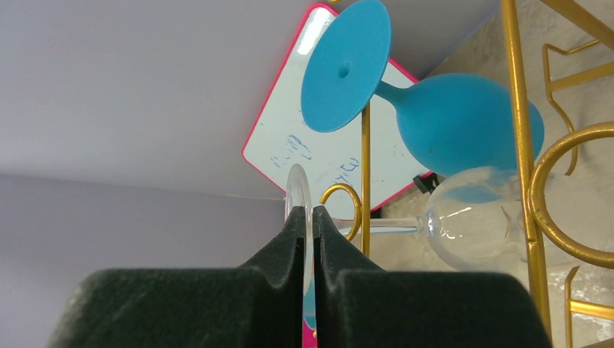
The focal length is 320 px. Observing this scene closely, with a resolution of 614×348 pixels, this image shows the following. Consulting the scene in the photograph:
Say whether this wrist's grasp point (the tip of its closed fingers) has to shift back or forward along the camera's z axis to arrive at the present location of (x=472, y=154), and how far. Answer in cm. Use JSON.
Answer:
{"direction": "forward", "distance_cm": 7.2}

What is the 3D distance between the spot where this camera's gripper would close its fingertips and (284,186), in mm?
582

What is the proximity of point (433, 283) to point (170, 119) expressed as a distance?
695 mm

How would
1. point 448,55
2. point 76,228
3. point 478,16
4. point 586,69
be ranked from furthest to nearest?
point 76,228, point 448,55, point 478,16, point 586,69

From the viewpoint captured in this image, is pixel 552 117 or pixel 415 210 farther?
pixel 415 210

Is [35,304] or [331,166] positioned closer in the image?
[331,166]

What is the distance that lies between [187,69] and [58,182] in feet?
1.953

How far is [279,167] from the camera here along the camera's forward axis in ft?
2.264

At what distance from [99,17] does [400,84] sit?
0.418 metres

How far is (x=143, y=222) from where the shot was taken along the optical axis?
2.931 feet

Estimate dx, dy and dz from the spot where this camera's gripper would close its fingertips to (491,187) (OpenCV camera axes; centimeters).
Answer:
(10.0, -1.1, 2.2)

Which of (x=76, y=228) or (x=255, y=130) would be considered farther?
(x=76, y=228)

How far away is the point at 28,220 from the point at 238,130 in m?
0.584

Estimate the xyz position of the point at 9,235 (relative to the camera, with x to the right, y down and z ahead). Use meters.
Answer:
(-0.725, 0.135, 0.742)

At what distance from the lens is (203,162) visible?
0.824 m

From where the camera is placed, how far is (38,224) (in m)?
0.777

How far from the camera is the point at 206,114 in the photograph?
63.9cm

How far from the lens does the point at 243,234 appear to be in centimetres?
102.1

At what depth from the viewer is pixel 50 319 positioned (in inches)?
28.35

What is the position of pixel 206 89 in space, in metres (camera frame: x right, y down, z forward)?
(-0.194, -0.164, 0.572)

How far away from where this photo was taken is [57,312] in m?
0.731

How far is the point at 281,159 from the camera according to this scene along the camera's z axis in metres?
0.668

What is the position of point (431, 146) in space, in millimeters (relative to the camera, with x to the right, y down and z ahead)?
(89, -24, 235)

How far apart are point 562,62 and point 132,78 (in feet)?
2.067

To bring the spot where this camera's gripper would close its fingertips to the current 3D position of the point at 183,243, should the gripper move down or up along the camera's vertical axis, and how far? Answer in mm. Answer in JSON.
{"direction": "down", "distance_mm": 173}

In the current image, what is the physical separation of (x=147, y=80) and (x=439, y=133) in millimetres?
504

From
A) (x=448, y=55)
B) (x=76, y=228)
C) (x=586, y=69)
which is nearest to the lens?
(x=586, y=69)
